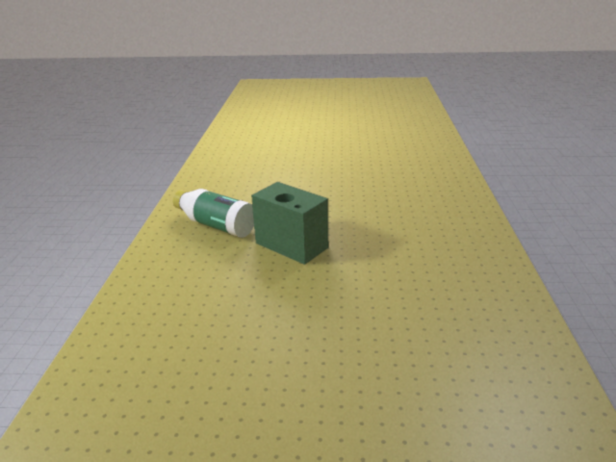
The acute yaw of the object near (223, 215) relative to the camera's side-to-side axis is 33°.
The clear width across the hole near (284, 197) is 1.1 inches.
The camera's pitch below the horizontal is 30°.
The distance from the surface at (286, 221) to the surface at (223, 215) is 4.3 inches.
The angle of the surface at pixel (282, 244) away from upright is 0°.
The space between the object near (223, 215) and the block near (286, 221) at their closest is 1.0 inches.
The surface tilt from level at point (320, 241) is 90°.
